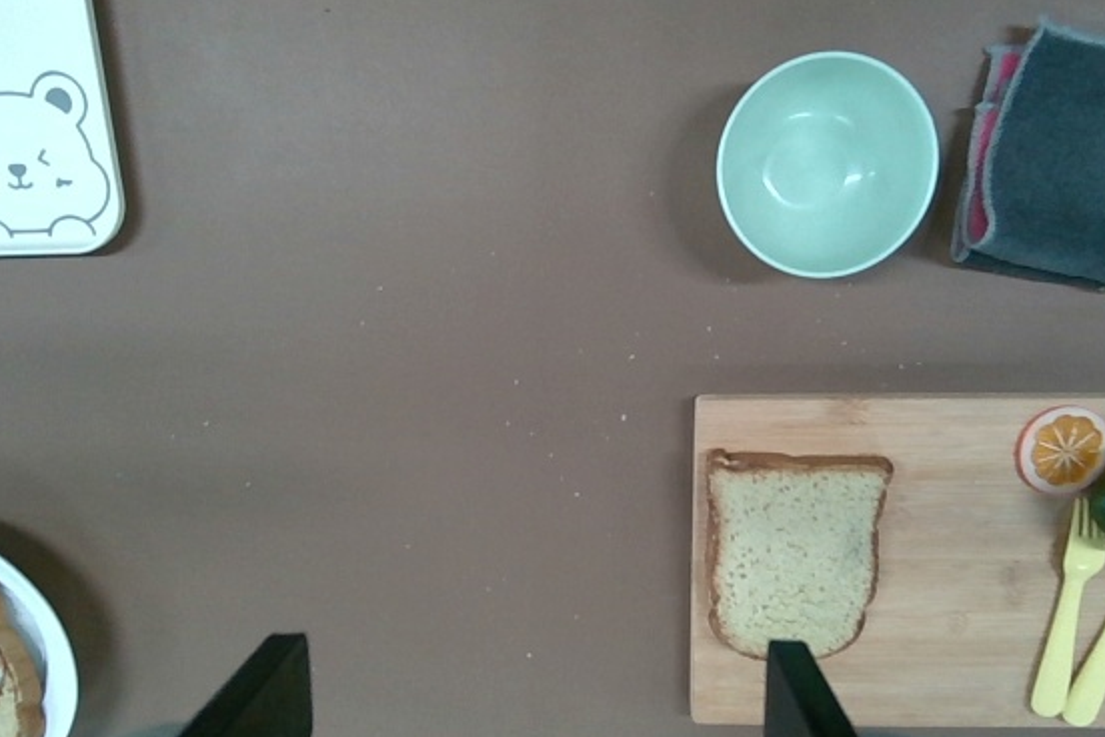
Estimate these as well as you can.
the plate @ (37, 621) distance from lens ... 53.9 cm
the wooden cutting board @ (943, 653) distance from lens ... 52.4 cm
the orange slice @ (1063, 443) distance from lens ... 48.1 cm
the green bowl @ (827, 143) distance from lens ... 44.9 cm
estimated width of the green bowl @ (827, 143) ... 11.7 cm
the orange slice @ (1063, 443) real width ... 5.7 cm
